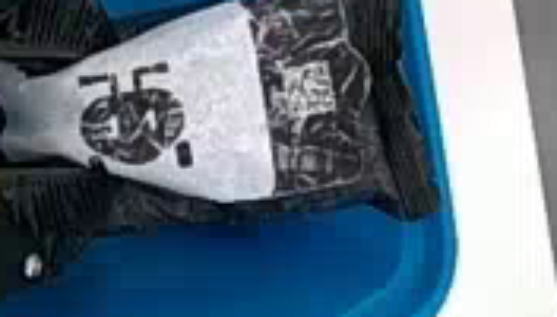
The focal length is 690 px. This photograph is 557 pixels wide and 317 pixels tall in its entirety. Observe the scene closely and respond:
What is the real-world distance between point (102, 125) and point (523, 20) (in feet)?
5.729

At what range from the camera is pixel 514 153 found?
0.372m

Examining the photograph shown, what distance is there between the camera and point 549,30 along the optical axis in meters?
1.820

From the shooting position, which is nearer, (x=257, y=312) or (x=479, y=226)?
(x=257, y=312)

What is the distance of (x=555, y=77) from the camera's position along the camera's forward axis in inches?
72.10

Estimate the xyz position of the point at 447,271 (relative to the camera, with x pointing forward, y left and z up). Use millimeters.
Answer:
(213, -53, -35)

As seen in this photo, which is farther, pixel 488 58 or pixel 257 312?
pixel 488 58

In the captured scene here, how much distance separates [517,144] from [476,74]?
5.2 centimetres

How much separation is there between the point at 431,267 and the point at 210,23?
0.347 ft

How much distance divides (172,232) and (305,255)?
49 millimetres

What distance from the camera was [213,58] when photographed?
15.9 cm

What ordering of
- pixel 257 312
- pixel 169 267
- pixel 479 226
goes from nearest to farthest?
pixel 257 312 → pixel 169 267 → pixel 479 226

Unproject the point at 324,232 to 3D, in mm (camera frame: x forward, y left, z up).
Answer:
(233, -16, -25)

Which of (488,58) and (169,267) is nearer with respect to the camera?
(169,267)

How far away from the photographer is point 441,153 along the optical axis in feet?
0.690

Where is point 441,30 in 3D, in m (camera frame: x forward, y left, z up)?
(0.331, -0.081, 0.063)

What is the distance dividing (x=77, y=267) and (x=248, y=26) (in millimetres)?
108

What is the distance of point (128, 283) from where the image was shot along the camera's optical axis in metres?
0.217

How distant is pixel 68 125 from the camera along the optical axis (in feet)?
0.528

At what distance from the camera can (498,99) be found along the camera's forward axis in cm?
36.4

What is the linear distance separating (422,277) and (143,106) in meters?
0.105

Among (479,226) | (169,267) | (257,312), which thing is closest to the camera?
(257,312)

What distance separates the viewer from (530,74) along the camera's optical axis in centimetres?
174.8
